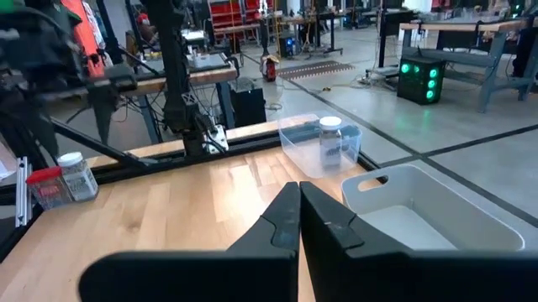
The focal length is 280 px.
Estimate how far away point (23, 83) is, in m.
0.331
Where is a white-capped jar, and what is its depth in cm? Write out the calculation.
Location: (77, 174)
Edges: (66, 153), (89, 199)
Span in the image = sqrt((89 - 66)^2 + (199 - 153)^2) = 51 px
Actual span: about 11.1 cm
Depth = focal length * actual span / span in the image = 280 * 11.1 / 51 = 60.9 cm
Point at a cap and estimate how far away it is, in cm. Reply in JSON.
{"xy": [70, 158], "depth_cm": 57.4}
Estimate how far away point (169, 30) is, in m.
0.592
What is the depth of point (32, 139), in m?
0.607
